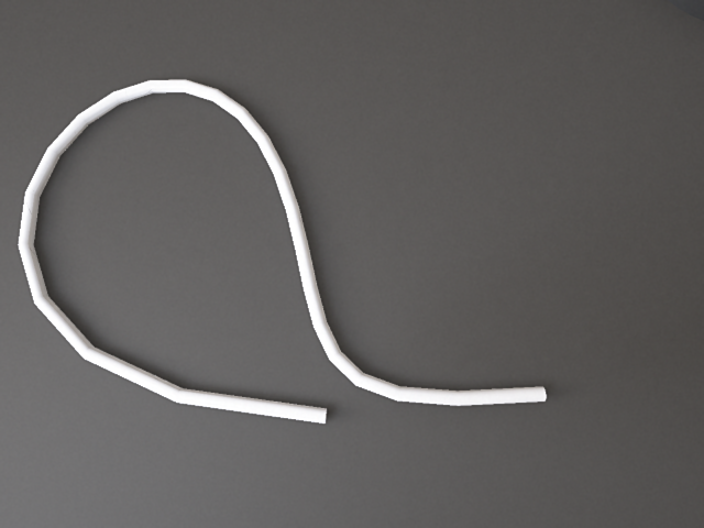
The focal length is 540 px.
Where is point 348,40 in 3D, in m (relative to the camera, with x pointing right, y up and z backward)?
(-0.002, 0.109, -0.262)

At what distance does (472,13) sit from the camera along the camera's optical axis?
10.37 inches

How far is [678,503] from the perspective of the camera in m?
0.210

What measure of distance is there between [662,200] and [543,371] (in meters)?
0.095

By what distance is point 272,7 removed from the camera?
26.7 cm

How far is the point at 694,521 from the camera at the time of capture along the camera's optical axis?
208 mm

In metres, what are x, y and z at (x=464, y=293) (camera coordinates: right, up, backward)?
(0.049, -0.013, -0.231)

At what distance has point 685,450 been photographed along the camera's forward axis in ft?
0.703

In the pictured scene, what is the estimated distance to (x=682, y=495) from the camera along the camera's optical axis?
210 mm

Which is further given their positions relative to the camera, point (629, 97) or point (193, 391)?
point (629, 97)

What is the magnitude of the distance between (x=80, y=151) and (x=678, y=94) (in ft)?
0.923

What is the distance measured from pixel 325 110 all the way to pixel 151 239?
10.0cm

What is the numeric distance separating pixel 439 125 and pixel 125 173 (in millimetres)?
147

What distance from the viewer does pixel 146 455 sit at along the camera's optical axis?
219mm

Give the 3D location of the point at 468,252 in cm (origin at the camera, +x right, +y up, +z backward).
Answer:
(5.1, 0.5, -23.5)

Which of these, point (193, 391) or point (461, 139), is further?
point (461, 139)

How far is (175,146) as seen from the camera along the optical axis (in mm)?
251

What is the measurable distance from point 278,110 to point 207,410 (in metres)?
0.140

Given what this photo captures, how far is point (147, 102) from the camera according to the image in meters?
0.257

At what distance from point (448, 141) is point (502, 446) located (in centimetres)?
13.5
